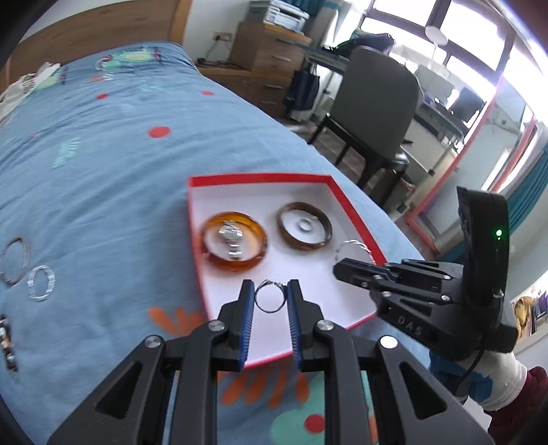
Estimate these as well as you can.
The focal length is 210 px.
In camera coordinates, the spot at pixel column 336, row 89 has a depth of one hundred forty-one centimetres.
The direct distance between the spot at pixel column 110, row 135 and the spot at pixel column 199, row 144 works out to twenty centimetres.
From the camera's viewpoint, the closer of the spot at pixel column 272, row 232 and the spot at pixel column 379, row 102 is the spot at pixel column 272, row 232.
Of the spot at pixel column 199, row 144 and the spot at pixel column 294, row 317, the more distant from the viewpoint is the spot at pixel column 199, row 144.
